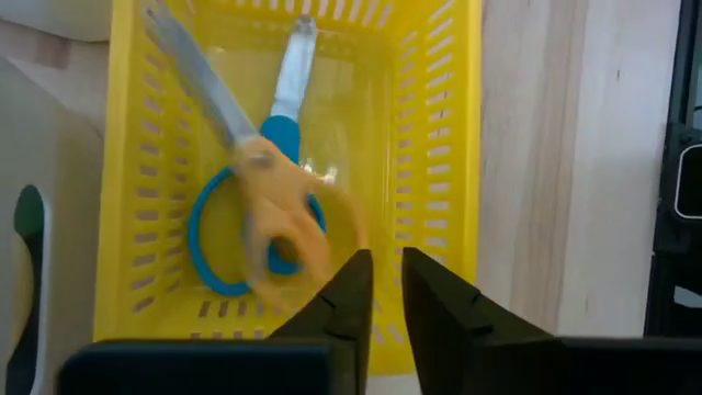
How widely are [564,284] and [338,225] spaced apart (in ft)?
0.466

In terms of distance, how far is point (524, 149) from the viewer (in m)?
0.201

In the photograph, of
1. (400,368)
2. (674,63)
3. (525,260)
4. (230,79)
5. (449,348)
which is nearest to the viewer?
(449,348)

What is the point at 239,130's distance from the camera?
13.6 cm

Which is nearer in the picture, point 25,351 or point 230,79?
point 25,351

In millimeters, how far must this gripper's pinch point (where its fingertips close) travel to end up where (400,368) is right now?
39

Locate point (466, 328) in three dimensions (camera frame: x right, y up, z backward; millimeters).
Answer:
(19, -22, -60)

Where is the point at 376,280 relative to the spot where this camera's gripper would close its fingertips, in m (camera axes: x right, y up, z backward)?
(0.000, -0.018, -0.055)

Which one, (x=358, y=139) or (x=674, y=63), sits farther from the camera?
(x=674, y=63)

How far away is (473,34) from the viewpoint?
123 mm

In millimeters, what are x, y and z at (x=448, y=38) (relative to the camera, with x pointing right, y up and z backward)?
(36, 61, -134)

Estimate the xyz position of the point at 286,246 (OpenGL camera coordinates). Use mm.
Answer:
(-28, -19, -148)

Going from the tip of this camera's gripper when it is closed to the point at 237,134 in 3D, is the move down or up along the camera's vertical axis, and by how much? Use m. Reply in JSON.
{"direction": "up", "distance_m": 0.044}

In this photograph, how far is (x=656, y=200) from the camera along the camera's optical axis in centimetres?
22.6

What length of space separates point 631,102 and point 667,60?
0.044 m

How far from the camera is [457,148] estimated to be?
0.128 metres

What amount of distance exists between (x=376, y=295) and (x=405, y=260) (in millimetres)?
62

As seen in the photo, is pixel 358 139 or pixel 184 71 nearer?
pixel 184 71

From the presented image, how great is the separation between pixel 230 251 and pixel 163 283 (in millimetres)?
36

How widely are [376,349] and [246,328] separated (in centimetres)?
4.7

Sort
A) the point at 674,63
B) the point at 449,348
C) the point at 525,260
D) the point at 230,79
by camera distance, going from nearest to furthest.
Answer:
1. the point at 449,348
2. the point at 230,79
3. the point at 525,260
4. the point at 674,63

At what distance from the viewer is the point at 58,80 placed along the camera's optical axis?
0.459 feet

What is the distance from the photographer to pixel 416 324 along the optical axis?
0.086 m

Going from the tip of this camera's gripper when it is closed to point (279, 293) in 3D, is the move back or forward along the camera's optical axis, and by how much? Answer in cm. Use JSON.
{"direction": "forward", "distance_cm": 3.4}

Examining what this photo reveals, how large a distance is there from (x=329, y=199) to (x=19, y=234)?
106 millimetres

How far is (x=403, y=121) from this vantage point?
0.167m

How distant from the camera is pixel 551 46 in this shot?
0.208m
